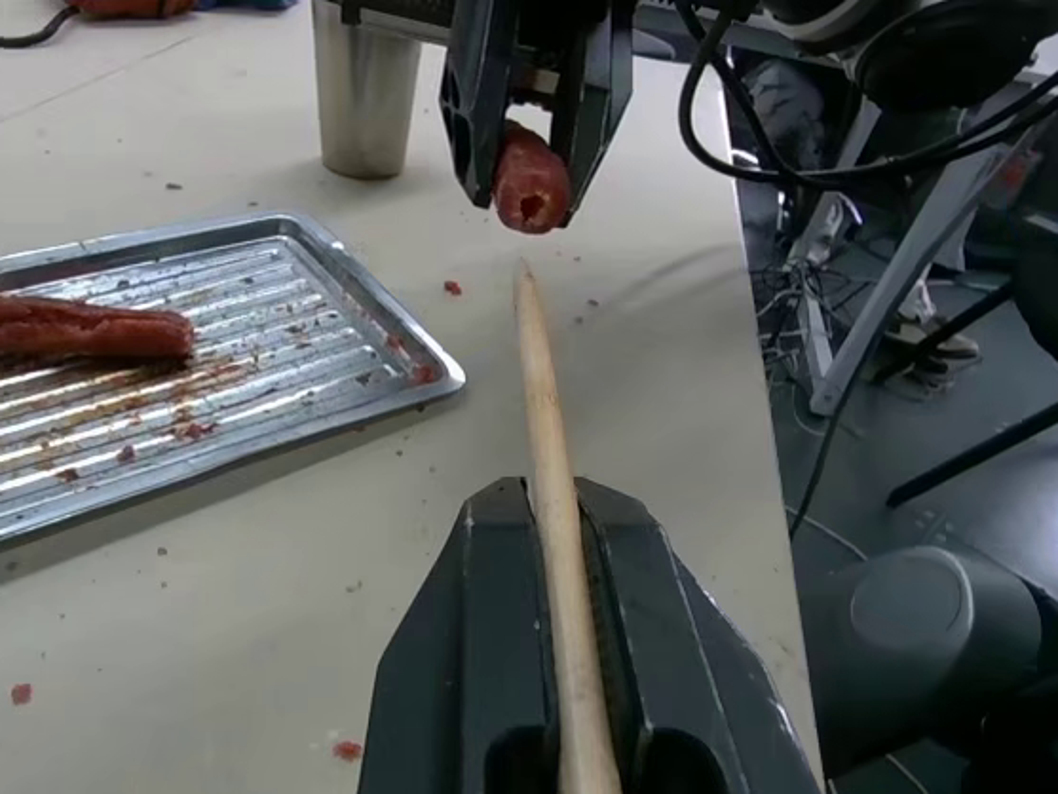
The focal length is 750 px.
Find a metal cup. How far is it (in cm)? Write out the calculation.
Pixel: (365, 65)
Edges: (318, 90), (415, 83)
Apparent size = sqrt((415 - 318)^2 + (90 - 83)^2) = 97 px
True size ≈ 5.1 cm
Depth = focal length * true size / apparent size = 750 * 5.1 / 97 = 39.4 cm
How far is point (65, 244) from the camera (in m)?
0.324
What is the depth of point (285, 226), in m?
0.346
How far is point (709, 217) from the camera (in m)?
0.446
